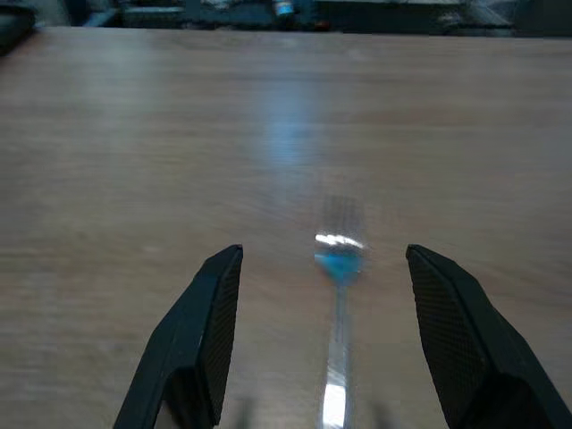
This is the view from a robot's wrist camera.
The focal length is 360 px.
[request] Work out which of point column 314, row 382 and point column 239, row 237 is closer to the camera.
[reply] point column 314, row 382
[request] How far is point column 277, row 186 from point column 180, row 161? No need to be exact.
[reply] 0.08 meters
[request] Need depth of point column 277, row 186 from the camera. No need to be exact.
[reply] 0.25 meters
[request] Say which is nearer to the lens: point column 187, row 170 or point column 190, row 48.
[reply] point column 187, row 170
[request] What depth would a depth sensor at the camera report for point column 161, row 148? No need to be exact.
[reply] 0.29 meters
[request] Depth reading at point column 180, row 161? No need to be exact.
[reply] 0.28 meters
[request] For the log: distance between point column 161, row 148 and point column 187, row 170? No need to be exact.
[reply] 0.04 meters
